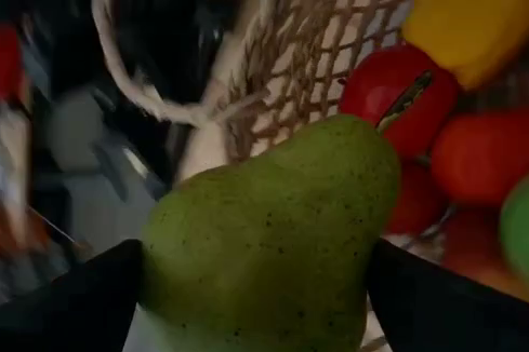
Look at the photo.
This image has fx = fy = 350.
Q: Camera's view: is rightward or leftward the way to push the green pear so it ends up touching the red fruit at x=491, y=147?
(1) leftward (2) rightward
A: 2
Q: To make the green pear bump the red fruit at x=491, y=147 by a sideways shove, should the shove go rightward or leftward, as the camera sees it?
(1) rightward (2) leftward
A: 1
Q: If you swept your eyes down from the top edge of the picture, which of the green pear or the red fruit at x=491, y=147 would you come to first?
(1) the red fruit (2) the green pear
A: 1
Q: If a photographer sorted just the red fruit at x=491, y=147 and the green pear into near and far layers, would the green pear go in the background or the foreground?
(1) the background (2) the foreground
A: 2
